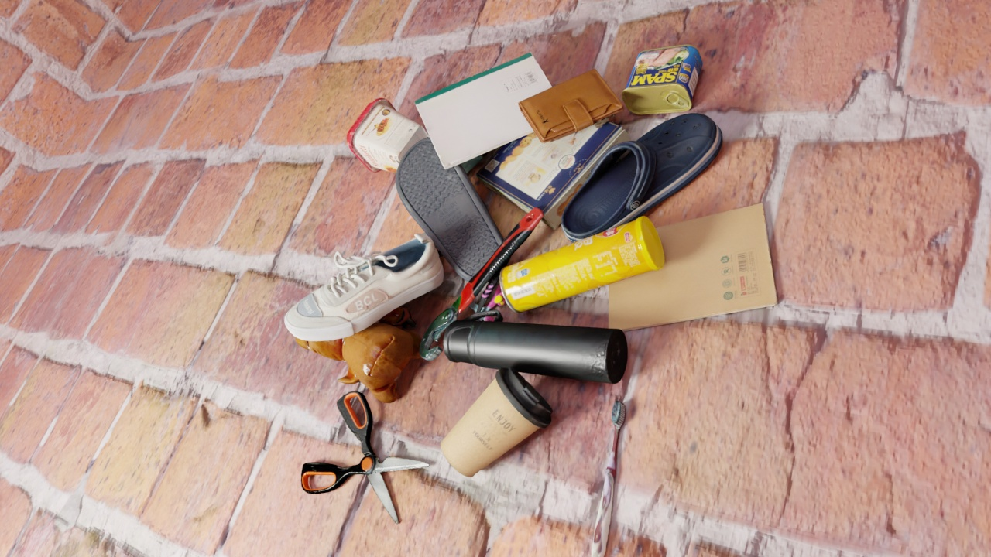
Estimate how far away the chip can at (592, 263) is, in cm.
94.4
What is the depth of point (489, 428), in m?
0.847
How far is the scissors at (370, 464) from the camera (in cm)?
101.9
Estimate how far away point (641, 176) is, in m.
0.925
